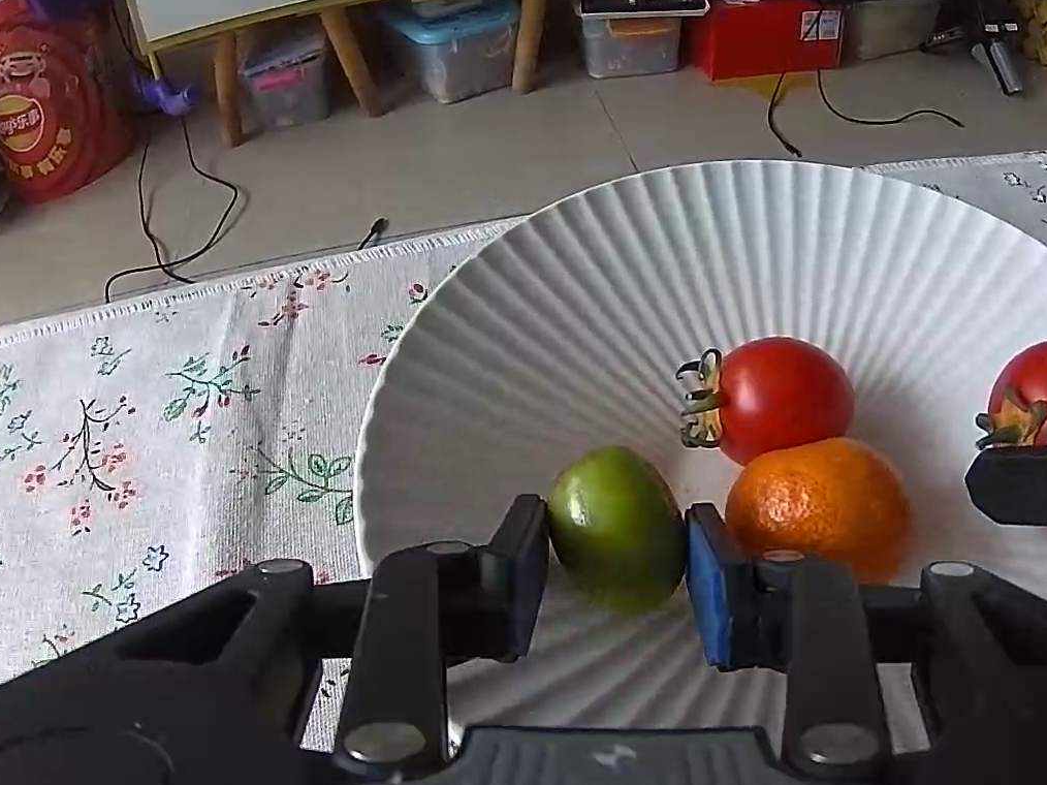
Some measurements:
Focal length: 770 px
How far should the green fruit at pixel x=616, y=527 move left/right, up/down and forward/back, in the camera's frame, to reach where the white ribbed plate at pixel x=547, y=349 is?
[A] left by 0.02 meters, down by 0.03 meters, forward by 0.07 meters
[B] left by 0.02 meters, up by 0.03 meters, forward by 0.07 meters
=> B
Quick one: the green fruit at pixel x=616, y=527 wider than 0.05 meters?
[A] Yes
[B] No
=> B
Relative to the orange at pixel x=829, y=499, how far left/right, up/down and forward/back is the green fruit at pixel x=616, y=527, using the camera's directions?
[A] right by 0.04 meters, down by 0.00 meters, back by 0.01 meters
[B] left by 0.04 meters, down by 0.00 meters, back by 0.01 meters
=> B
